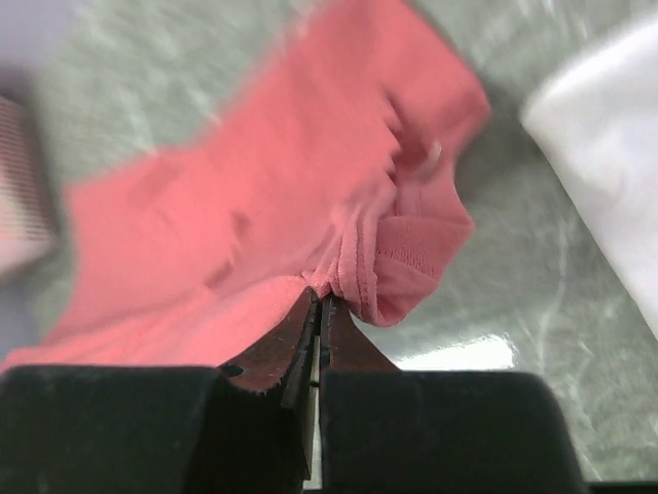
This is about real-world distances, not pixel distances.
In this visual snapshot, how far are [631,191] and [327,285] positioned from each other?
0.671ft

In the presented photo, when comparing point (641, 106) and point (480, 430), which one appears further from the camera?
point (641, 106)

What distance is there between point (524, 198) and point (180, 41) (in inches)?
16.89

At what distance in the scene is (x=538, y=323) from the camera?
11.54 inches

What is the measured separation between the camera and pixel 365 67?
13.03 inches

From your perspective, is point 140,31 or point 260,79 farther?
point 140,31

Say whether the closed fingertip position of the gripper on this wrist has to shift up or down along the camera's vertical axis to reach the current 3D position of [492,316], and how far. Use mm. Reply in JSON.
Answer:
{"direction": "down", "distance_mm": 37}

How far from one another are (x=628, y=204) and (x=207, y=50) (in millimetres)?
436

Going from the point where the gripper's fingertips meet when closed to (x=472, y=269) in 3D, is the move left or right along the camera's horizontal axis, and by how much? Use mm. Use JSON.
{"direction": "right", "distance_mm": 111}

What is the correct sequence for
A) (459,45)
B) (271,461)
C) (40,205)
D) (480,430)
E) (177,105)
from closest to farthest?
(480,430) → (271,461) → (459,45) → (177,105) → (40,205)

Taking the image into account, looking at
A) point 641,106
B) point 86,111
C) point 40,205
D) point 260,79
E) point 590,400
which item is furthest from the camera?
point 40,205

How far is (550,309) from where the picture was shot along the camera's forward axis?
0.288 metres

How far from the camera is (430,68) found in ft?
0.989

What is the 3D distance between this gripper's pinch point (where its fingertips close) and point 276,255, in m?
0.249

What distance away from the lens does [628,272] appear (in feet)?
0.809

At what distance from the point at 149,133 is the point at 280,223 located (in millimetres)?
262

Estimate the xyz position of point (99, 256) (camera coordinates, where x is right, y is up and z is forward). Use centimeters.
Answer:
(-34.9, -1.8, 58.7)

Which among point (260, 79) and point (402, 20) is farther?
point (260, 79)

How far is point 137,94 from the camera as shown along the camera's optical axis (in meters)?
0.534

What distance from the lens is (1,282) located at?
72.2cm

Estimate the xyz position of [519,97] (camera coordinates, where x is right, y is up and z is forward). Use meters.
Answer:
(0.132, 0.106, 0.290)

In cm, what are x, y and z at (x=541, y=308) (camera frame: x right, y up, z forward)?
(14.8, -4.6, 29.1)

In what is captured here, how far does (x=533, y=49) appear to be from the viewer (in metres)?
0.283

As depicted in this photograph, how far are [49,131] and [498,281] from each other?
0.741 meters

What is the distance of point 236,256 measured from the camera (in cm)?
43.2

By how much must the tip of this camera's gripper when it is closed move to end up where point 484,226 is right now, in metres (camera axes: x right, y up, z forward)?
(0.118, 0.032, 0.159)

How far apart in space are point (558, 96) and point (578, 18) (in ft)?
0.217
